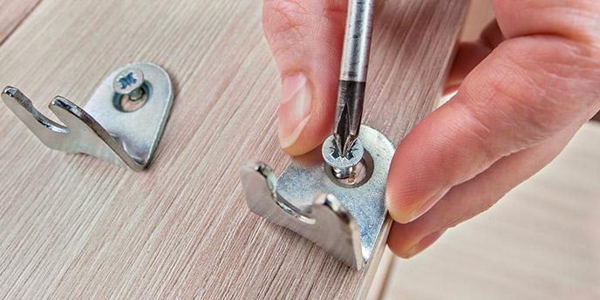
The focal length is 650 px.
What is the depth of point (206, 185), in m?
0.120
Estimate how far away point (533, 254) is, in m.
0.191
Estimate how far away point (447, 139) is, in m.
0.125
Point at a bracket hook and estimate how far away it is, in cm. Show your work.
Location: (106, 116)
Edge pixels: (26, 125), (169, 109)
Size in pixels = sqrt((169 - 26)^2 + (125 - 109)^2) = 144 px
True size ≈ 2.8 cm
Depth = focal length * true size / size in pixels = 650 * 2.8 / 144 = 12.6 cm
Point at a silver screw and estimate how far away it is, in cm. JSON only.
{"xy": [340, 160], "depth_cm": 11.7}
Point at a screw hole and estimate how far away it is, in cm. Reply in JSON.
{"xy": [356, 173], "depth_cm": 12.2}
